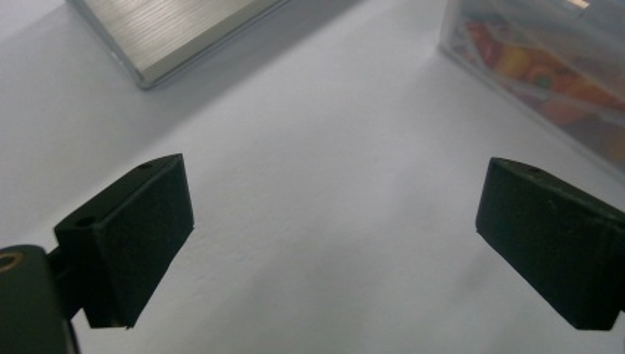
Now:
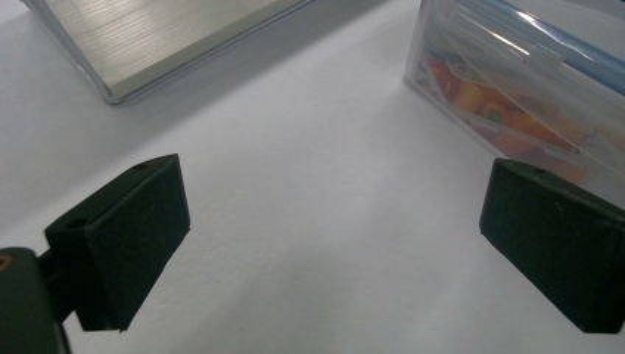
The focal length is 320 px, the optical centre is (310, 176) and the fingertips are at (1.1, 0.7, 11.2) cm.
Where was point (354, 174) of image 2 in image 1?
[385, 151]
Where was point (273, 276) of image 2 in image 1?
[304, 254]
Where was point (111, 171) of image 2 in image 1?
[145, 155]
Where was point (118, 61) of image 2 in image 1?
[148, 45]
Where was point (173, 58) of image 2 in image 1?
[200, 39]
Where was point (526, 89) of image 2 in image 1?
[583, 48]
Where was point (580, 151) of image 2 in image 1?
out of view
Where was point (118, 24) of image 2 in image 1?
[146, 8]
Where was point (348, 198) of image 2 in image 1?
[379, 175]
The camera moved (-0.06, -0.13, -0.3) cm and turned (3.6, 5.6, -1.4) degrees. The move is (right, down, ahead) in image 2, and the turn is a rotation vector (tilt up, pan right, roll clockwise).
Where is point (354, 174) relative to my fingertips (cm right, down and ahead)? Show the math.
Match in image 1: (385, 151)
Lens distortion: small
With the camera's turn undone = (385, 151) rotated by (-3.6, -5.6, 1.4) degrees = (353, 173)
Parallax in x = 353 - 354 = -1 px, too small to triangulate
Depth ≈ 16.5 cm
Right of the camera = (x - centre x) × depth / focal length = (354 - 310) × 16.5 / 320 = 2.3 cm
Down from the camera = (y - centre y) × depth / focal length = (174 - 176) × 16.5 / 320 = -0.1 cm
Offset = (right, down, depth) - fingertips = (2.3, -0.1, 16.5) - (1.1, 0.7, 11.2) = (1.2, -0.8, 5.3) cm
Between the fingers? no
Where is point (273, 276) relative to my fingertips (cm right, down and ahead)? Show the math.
Match in image 1: (304, 254)
Lens distortion: small
With the camera's turn undone = (304, 254) rotated by (-3.6, -5.6, 1.4) degrees = (270, 276)
Parallax in x = 270 - 273 = -3 px, too small to triangulate
Depth ≈ 13.7 cm
Right of the camera = (x - centre x) × depth / focal length = (273 - 310) × 13.7 / 320 = -1.6 cm
Down from the camera = (y - centre y) × depth / focal length = (276 - 176) × 13.7 / 320 = 4.3 cm
Offset = (right, down, depth) - fingertips = (-1.6, 4.3, 13.7) - (1.1, 0.7, 11.2) = (-2.7, 3.6, 2.5) cm
Between the fingers? no
